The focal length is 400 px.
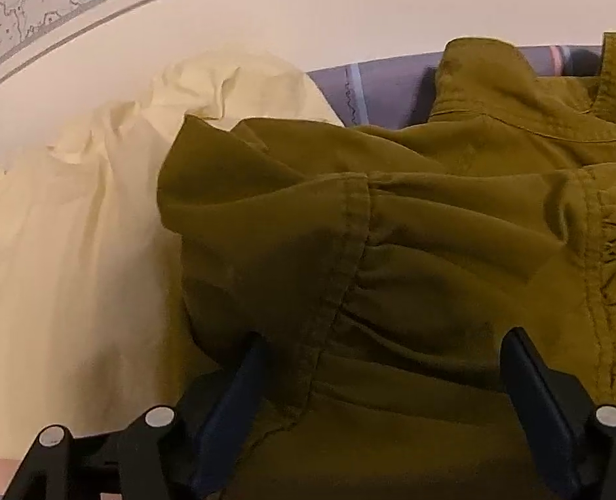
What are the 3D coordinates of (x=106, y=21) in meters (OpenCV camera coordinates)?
(-0.177, -0.182, 0.265)

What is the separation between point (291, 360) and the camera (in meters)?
0.128

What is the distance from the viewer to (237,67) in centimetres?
25.4

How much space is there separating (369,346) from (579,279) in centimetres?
8.8

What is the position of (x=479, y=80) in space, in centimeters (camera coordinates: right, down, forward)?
(9.6, -9.8, 20.1)

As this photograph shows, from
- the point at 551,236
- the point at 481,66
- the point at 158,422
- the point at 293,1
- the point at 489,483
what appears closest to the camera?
the point at 158,422

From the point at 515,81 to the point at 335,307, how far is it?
0.568ft

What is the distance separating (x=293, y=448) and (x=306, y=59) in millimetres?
277

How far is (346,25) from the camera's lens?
0.893 ft

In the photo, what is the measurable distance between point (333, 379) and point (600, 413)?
8.5 centimetres

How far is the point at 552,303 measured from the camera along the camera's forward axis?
0.132m

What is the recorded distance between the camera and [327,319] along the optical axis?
0.412 ft

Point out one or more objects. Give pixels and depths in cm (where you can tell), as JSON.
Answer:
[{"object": "cream garment", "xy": [54, 255]}, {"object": "plaid bed sheet", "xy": [382, 82], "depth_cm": 29.4}, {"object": "olive-green jacket", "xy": [513, 242], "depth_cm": 12.7}]

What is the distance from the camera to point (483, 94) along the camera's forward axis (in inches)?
7.77

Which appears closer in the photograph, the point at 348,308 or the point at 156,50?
the point at 348,308

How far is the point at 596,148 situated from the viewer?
17.1 centimetres

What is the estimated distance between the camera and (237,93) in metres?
0.242

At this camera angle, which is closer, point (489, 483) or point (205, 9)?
point (489, 483)
